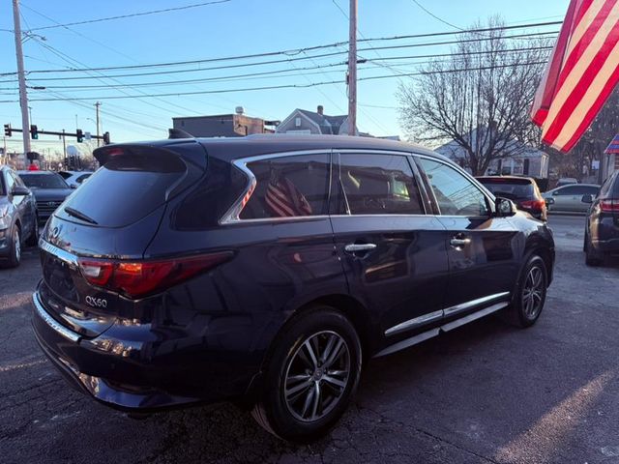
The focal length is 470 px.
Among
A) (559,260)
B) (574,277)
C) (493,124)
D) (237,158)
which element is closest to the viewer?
(237,158)

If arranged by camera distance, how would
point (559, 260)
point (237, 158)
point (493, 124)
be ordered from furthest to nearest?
1. point (493, 124)
2. point (559, 260)
3. point (237, 158)

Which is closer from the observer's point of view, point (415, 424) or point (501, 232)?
point (415, 424)

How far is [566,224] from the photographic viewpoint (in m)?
15.6

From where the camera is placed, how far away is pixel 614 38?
183 inches

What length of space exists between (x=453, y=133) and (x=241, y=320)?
26.8 meters

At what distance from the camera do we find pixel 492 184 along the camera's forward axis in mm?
10484

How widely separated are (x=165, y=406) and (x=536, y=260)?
3.95 m

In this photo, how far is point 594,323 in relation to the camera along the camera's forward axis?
5.04 meters

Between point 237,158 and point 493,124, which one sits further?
point 493,124

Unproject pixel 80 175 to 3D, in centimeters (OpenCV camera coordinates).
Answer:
(-946, -234, 1956)

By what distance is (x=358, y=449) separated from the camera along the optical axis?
2752 mm

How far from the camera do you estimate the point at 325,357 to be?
2830 millimetres

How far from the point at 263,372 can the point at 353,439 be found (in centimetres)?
80

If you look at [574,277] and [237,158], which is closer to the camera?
[237,158]

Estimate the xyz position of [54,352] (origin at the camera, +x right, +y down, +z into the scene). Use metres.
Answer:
(-1.40, 0.66, 2.60)

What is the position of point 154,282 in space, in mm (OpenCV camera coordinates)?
(-726, 238, 2213)

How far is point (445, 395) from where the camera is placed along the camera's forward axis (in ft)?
11.2

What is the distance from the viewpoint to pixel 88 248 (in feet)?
7.95

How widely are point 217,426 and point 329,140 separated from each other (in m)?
1.98

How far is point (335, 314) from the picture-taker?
2.81 meters

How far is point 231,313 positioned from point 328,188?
106 centimetres

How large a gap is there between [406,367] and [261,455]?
5.26 feet
